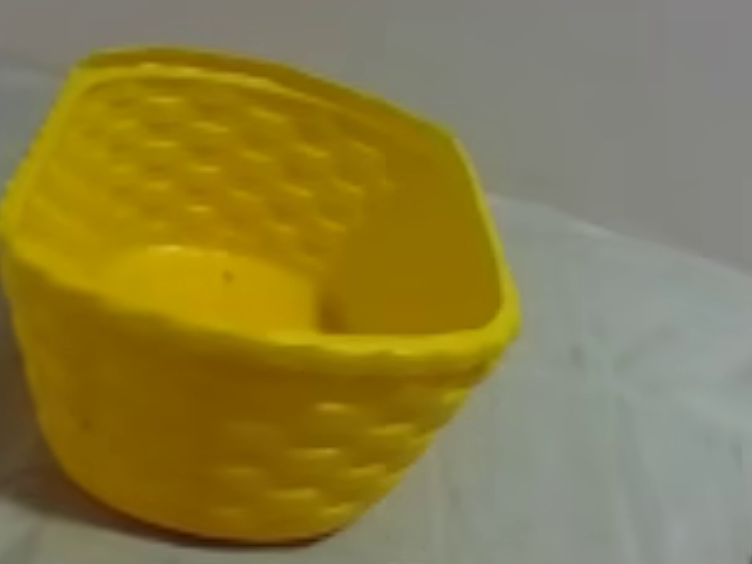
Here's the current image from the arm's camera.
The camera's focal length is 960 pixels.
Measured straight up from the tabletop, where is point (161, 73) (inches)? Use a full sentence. Measured up from the tabletop, point (161, 73) is at 4.0in.
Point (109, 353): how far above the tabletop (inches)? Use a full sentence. Relative to the tabletop, the height of point (109, 353) is 3.4in.
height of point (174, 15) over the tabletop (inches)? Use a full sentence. Measured up from the tabletop, point (174, 15) is at 2.6in.
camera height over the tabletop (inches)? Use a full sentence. The camera is 11.0in above the tabletop.
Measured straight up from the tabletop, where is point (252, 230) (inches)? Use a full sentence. Relative to the tabletop, the height of point (252, 230) is 0.8in.
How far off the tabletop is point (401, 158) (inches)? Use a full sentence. Point (401, 158) is 3.5in above the tabletop.
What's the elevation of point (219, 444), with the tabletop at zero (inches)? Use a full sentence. Measured up from the tabletop, point (219, 444) is at 2.4in.
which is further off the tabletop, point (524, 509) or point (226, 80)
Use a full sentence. The one that's higher is point (226, 80).
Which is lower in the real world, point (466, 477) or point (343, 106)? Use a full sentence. The one that's lower is point (466, 477).
